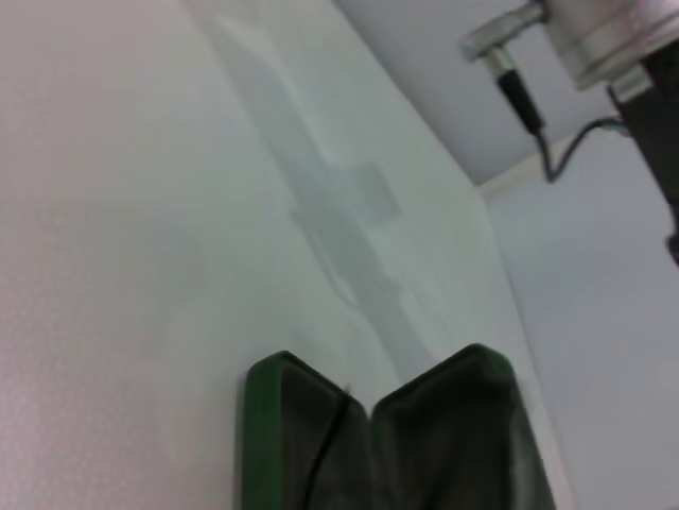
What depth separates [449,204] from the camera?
605 millimetres

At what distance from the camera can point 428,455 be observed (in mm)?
256

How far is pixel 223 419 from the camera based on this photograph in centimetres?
22.9

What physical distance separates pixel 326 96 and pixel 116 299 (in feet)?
0.952

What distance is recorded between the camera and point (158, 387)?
0.211m

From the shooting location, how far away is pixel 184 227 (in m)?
0.258

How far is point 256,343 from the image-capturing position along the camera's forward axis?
263mm

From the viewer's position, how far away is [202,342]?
0.237 meters

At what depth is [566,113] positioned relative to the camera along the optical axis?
0.683 metres

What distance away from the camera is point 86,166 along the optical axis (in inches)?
9.00

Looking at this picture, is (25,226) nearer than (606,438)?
Yes

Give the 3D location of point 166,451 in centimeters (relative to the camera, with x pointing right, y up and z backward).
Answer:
(-5.6, -6.1, -20.3)

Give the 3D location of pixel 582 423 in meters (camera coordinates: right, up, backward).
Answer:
(0.189, -0.133, -0.519)

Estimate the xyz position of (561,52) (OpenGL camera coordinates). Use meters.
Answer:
(0.083, 0.079, -0.251)

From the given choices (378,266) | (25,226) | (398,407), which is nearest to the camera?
(25,226)

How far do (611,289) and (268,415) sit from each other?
432 millimetres

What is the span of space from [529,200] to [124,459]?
1.868 ft

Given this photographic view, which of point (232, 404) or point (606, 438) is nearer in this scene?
point (232, 404)

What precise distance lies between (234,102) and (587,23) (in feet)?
0.589

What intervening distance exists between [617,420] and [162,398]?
0.408 metres

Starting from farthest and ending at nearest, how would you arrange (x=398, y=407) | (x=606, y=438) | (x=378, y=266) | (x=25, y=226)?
(x=606, y=438)
(x=378, y=266)
(x=398, y=407)
(x=25, y=226)

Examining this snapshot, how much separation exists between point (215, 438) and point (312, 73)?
1.008 ft

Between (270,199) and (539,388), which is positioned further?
(539,388)
